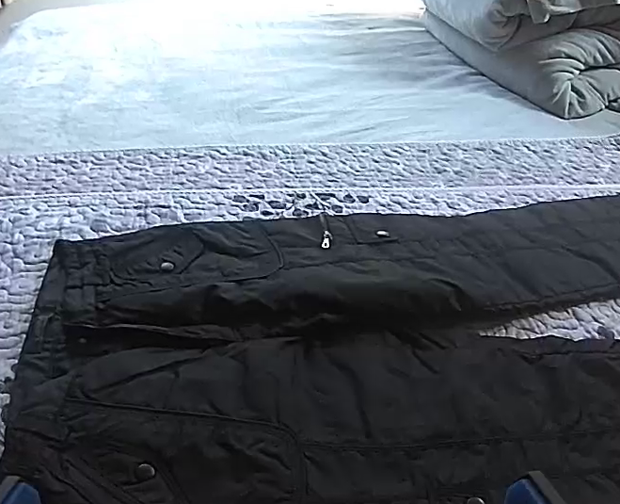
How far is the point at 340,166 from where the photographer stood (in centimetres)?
90.8

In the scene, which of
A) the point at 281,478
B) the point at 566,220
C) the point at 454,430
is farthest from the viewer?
the point at 566,220

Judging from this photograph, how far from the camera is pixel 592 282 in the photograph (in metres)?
0.675

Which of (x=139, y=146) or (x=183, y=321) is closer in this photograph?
(x=183, y=321)

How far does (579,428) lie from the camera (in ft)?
1.682

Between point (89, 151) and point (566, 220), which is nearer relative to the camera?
point (566, 220)

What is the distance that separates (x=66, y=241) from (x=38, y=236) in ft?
0.210

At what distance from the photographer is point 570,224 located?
784 millimetres

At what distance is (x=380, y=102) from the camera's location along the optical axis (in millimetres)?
1139

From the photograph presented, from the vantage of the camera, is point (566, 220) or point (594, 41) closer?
point (566, 220)

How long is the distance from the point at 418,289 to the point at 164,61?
36.59 inches

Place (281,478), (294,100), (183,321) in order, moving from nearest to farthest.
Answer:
(281,478)
(183,321)
(294,100)

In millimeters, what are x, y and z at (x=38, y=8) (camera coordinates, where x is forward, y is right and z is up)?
(2003, -1072, 1017)

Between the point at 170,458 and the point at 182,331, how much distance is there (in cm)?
14.7

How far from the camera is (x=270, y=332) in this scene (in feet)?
1.862

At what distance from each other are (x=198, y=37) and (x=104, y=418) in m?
1.180

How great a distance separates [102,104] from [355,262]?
2.278ft

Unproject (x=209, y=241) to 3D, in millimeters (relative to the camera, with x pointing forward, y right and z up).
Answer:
(691, -121, 13)

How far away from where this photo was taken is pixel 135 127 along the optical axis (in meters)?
0.993

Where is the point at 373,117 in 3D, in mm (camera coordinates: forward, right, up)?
(1071, 121, 256)

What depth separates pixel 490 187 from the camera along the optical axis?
34.53 inches

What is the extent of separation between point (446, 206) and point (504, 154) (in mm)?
236

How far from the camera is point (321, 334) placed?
0.577 metres
